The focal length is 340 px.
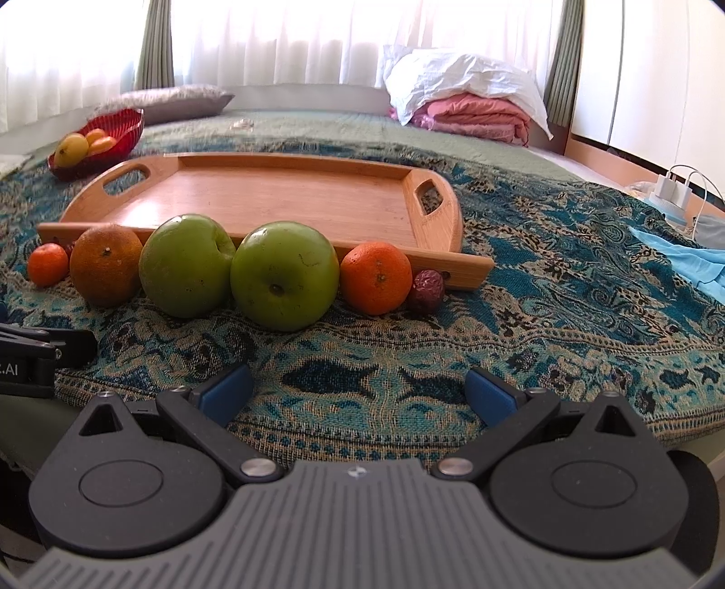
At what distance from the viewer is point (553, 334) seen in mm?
177

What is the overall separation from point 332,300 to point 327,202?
17.5 centimetres

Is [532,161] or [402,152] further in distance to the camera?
[532,161]

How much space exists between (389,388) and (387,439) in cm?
2.7

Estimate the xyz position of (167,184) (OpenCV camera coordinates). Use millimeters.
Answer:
(-229, -125, 343)

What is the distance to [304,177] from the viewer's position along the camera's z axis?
381mm

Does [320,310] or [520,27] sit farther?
[520,27]

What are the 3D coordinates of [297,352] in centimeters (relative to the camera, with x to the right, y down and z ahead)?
(-2.9, 3.0, 15.7)

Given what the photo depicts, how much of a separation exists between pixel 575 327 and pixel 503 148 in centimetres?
109.4

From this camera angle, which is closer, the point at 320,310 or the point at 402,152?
the point at 320,310

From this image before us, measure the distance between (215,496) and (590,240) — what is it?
0.444 metres

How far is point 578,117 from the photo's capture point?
127.8 centimetres

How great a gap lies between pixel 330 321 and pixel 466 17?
1.887m

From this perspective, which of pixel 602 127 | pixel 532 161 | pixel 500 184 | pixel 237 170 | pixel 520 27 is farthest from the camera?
pixel 520 27

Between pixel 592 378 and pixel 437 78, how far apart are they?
4.686 ft

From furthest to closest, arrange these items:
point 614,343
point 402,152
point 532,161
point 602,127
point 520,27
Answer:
1. point 520,27
2. point 602,127
3. point 532,161
4. point 402,152
5. point 614,343

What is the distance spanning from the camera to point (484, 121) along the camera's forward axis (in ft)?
4.050

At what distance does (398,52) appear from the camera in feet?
4.510

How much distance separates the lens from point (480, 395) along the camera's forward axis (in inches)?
4.93

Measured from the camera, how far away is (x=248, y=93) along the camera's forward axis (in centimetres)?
153.9

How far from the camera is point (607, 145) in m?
1.073

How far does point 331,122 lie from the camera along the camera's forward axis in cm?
112.8

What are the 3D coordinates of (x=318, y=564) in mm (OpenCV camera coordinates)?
(-6, 38, 34)
